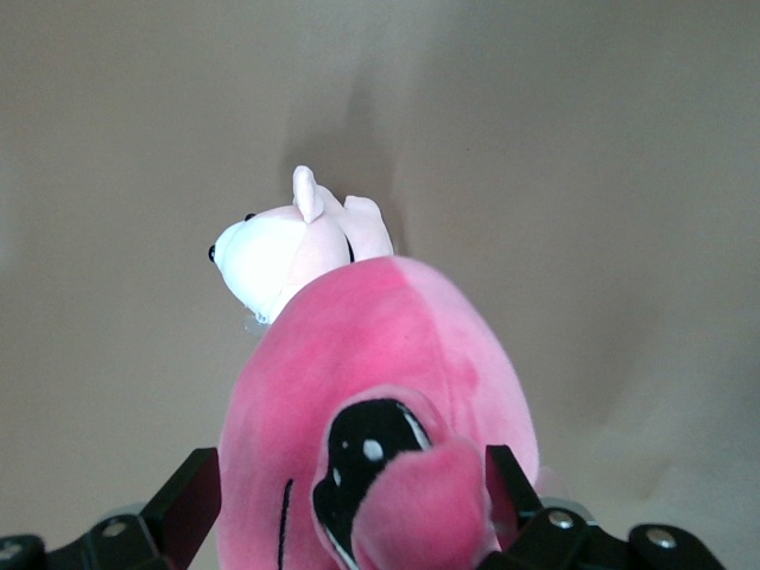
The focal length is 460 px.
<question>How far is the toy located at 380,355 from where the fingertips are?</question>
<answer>The toy located at 380,355 is 3.6cm away.</answer>
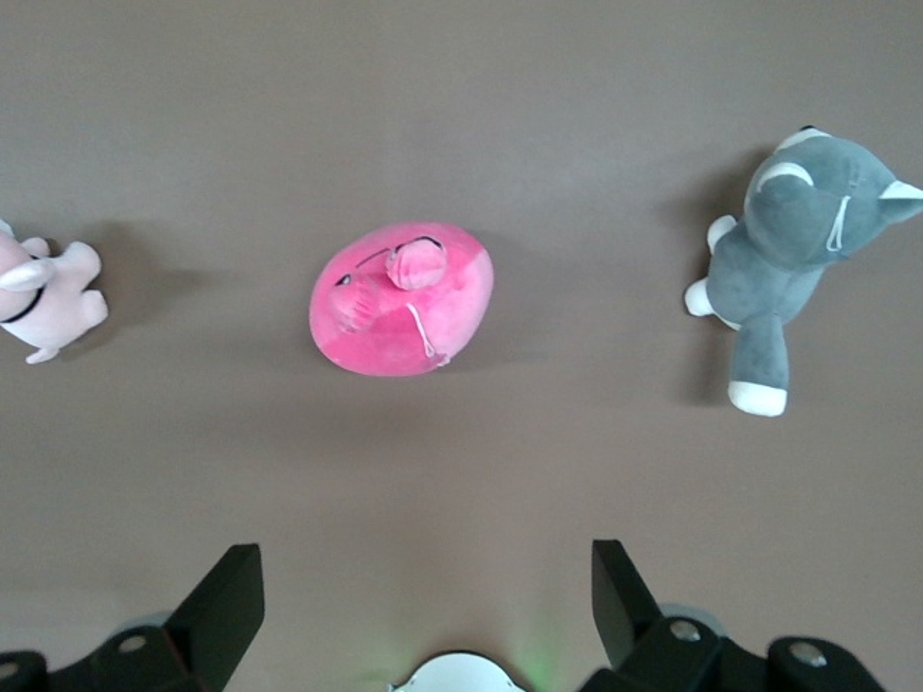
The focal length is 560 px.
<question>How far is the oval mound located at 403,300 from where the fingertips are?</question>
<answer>The oval mound located at 403,300 is 33.8cm away.</answer>
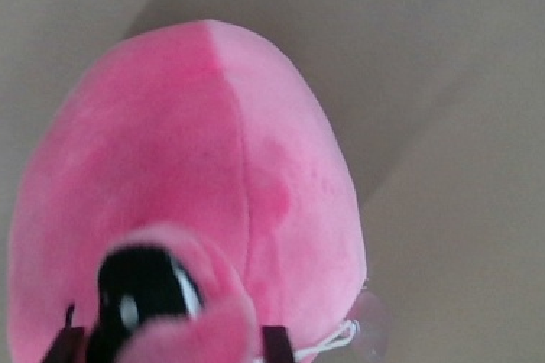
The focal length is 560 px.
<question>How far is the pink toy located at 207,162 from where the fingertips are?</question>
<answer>The pink toy located at 207,162 is 5.8cm away.</answer>
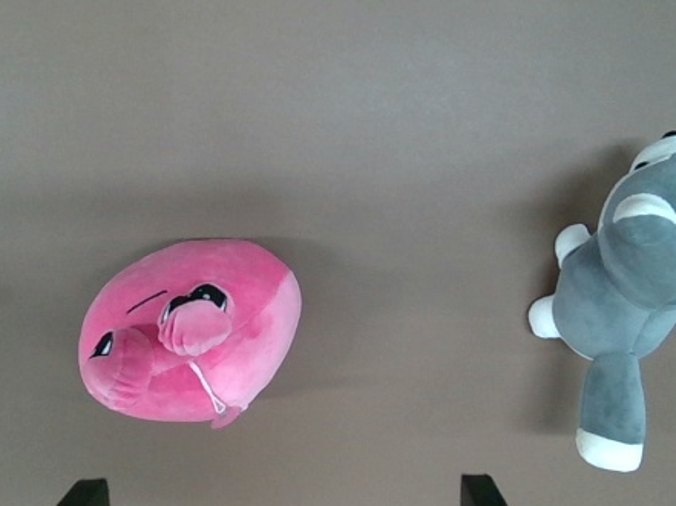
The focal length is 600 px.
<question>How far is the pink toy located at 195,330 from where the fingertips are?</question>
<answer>The pink toy located at 195,330 is 22.2cm away.</answer>
